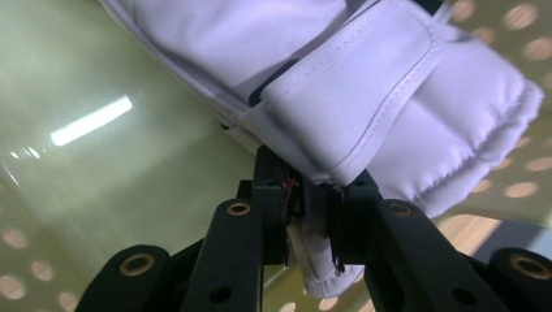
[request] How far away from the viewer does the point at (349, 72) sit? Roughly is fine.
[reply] The camera is 7 centimeters from the point at (349, 72).
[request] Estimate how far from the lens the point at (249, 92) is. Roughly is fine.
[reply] Its depth is about 8 centimeters.
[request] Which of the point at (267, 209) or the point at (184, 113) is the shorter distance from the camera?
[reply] The point at (267, 209), I think.
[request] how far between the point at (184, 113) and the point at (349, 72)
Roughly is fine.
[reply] My estimate is 9 centimeters.
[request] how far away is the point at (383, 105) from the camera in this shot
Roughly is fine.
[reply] Its depth is about 7 centimeters.
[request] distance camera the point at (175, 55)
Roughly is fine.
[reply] Looks like 8 centimeters.
